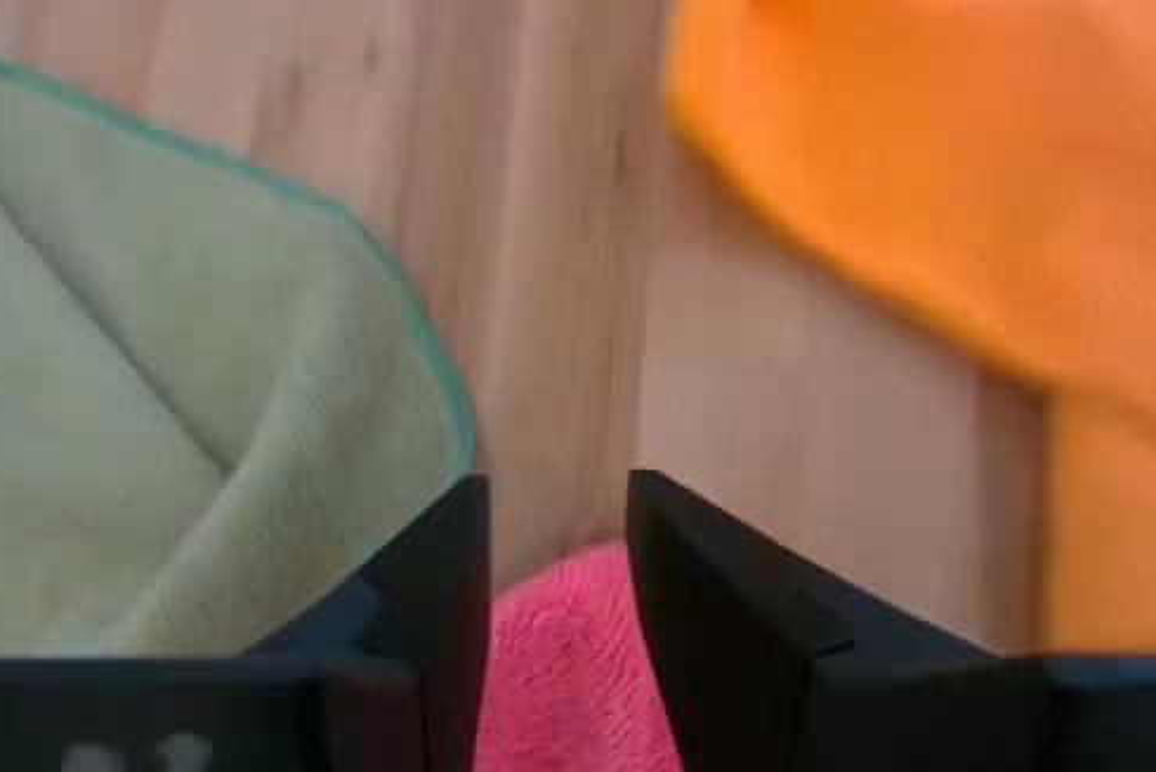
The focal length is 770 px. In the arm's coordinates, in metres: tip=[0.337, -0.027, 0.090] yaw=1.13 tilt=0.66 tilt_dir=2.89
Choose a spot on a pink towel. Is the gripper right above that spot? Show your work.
Pink towel: at (574, 733)
Going straight down, the gripper lands at: (578, 550)
Gap right in the picture ≈ -0.002 m
Gap up in the picture ≈ -0.044 m
Picture right, in the arm's axes = (cos(yaw), sin(yaw)) = (cos(1.13), sin(1.13)) = (0.427, 0.904)
Picture up, in the arm's axes = (-sin(yaw), cos(yaw)) = (-0.904, 0.427)
Move = gap right × picture right + gap up × picture up = -0.002 × (0.427, 0.904) + (-0.044) × (-0.904, 0.427) = (0.039, -0.021) m
New position = tip + move = (0.337, -0.027) + (0.039, -0.021) = (0.376, -0.048) m
Length of the move = √(0.039² + (-0.021)²) = 0.044 m
Lined up (within 0.02 m)? 0.044 ≥ 0.02, so no
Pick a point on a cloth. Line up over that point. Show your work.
Cloth: at (95, 421)
Going straight down, the gripper lands at: (578, 550)
Gap right in the picture ≈ -0.146 m
Gap up in the picture ≈ 0.040 m
Picture right, in the arm's axes = (cos(yaw), sin(yaw)) = (cos(1.13), sin(1.13)) = (0.427, 0.904)
Picture up, in the arm's axes = (-sin(yaw), cos(yaw)) = (-0.904, 0.427)
Move = gap right × picture right + gap up × picture up = -0.146 × (0.427, 0.904) + 0.040 × (-0.904, 0.427) = (-0.099, -0.115) m
New position = tip + move = (0.337, -0.027) + (-0.099, -0.115) = (0.238, -0.142) m
Length of the move = √((-0.099)² + (-0.115)²) = 0.152 m
Lined up to begin with (within 0.02 m)? 0.152 ≥ 0.02, so no
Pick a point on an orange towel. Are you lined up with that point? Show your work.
Orange towel: at (951, 95)
Going straight down, the gripper lands at: (578, 550)
Gap right in the picture ≈ 0.105 m
Gap up in the picture ≈ 0.116 m
Picture right, in the arm's axes = (cos(yaw), sin(yaw)) = (cos(1.13), sin(1.13)) = (0.427, 0.904)
Picture up, in the arm's axes = (-sin(yaw), cos(yaw)) = (-0.904, 0.427)
Move = gap right × picture right + gap up × picture up = 0.105 × (0.427, 0.904) + 0.116 × (-0.904, 0.427) = (-0.060, 0.144) m
New position = tip + move = (0.337, -0.027) + (-0.060, 0.144) = (0.277, 0.117) m
Length of the move = √((-0.060)² + 0.144²) = 0.156 m
Lined up (within 0.02 m)? 0.156 ≥ 0.02, so no
